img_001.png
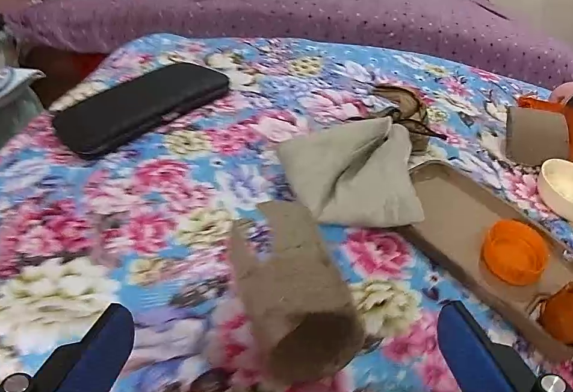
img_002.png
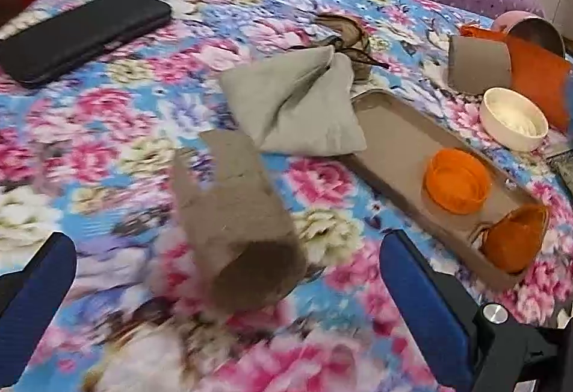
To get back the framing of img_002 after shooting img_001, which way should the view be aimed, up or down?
down
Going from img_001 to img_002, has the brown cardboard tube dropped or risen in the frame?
risen
